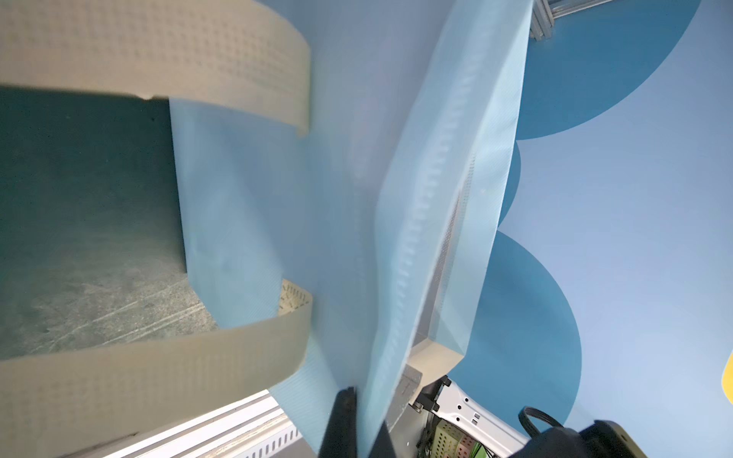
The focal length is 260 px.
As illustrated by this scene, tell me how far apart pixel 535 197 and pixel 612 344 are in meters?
0.333

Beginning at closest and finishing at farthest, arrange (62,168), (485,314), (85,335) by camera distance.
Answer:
(62,168)
(85,335)
(485,314)

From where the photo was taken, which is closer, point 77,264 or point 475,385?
point 77,264

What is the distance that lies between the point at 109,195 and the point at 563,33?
32.79 inches

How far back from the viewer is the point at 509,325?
0.677 m

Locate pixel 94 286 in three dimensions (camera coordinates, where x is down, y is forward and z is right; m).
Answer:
(0.034, 0.234, -0.245)

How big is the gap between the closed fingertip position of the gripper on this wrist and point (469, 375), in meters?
0.803

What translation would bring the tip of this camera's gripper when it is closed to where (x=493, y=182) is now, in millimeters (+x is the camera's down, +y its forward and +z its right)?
(-107, 151, 126)

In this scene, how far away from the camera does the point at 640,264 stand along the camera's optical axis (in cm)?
50.5

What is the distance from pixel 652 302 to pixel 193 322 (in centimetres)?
78.9

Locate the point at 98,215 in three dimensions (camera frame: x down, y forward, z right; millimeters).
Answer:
(-26, 225, -232)

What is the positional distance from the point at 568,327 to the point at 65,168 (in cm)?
84.5

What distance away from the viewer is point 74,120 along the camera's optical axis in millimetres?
203

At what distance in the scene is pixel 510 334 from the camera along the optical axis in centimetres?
67.7

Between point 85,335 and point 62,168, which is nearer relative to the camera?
point 62,168

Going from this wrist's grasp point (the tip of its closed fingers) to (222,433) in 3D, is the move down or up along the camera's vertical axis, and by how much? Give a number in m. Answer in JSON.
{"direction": "down", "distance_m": 0.195}

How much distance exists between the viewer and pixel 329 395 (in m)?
0.113

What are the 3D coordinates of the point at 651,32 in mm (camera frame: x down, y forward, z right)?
(-369, 471, 529)

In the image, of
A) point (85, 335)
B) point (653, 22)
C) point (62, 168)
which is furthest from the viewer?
point (653, 22)

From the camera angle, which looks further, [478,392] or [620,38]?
[478,392]

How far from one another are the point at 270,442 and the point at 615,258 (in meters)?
0.739

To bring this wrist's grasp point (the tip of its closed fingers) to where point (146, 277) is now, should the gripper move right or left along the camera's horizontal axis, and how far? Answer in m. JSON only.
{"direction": "left", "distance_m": 0.219}

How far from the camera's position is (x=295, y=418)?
0.129 metres

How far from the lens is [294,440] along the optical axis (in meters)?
0.463

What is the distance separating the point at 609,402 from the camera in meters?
0.554

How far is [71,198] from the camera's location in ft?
0.693

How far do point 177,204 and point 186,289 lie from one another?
8.8 centimetres
